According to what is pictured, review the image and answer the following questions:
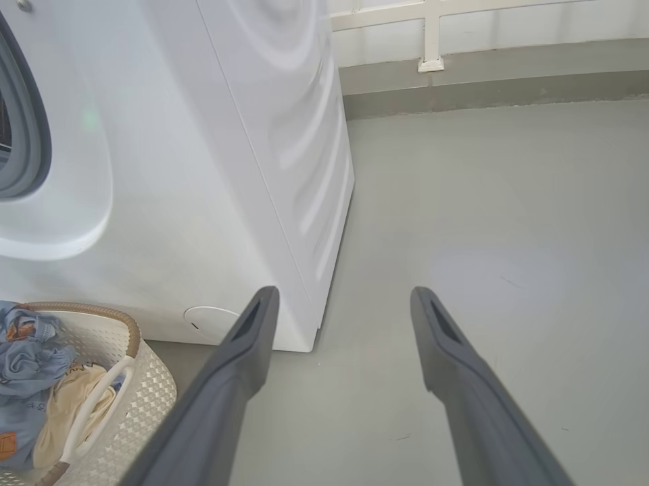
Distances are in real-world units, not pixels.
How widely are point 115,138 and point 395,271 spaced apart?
0.408 m

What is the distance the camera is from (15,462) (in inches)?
15.17

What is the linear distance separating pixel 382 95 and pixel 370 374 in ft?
2.289

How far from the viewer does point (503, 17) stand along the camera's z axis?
85.9 cm

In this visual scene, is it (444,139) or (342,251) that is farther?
(444,139)

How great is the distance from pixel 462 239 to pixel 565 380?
244mm

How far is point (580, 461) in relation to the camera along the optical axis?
0.305m

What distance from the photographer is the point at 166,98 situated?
0.204 m

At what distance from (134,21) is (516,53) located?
101.1 centimetres

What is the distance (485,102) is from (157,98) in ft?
2.687

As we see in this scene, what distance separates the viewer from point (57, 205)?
0.336 meters

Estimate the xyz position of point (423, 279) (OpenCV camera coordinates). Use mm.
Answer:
(150, 55, 500)

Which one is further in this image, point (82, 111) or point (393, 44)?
point (393, 44)

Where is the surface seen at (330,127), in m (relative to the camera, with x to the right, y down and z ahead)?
(0.009, -0.177, 0.506)

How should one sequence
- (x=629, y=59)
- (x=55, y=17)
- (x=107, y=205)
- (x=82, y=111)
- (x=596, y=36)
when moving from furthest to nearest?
(x=596, y=36), (x=629, y=59), (x=107, y=205), (x=82, y=111), (x=55, y=17)

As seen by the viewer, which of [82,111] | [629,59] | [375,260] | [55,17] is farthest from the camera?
[629,59]

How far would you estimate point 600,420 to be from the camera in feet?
1.062

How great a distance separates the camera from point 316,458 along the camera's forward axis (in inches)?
14.29

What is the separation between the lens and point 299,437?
383mm

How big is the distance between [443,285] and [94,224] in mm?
440

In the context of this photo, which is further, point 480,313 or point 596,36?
point 596,36

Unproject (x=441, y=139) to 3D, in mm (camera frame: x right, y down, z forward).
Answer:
(272, -241, 761)

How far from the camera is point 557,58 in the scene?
803 mm
